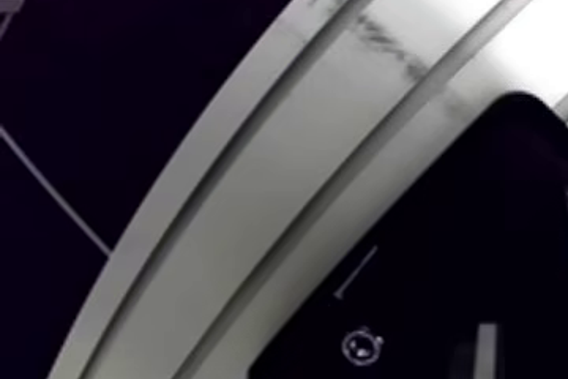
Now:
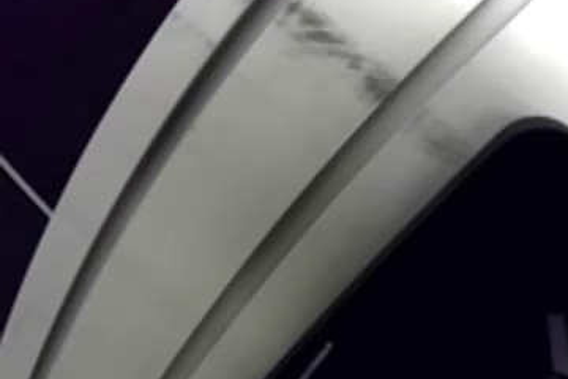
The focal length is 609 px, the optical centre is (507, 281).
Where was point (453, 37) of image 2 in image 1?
[465, 39]
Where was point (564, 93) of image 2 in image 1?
[535, 76]
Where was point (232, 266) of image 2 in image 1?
[309, 193]
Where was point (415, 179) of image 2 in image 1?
[439, 132]
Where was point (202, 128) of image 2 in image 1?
[295, 97]
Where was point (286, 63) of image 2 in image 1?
[355, 55]
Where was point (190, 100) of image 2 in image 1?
[285, 79]
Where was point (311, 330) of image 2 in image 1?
[364, 234]
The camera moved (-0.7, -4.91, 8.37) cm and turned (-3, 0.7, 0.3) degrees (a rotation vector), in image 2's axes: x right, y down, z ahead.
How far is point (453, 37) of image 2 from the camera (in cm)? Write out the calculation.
Match in image 1: (465, 39)
Lens distortion: too large to triangulate
Depth ~ 15.9 cm
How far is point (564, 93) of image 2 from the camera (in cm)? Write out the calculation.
Match in image 1: (535, 76)
Lens distortion: too large to triangulate
Depth ~ 16.1 cm
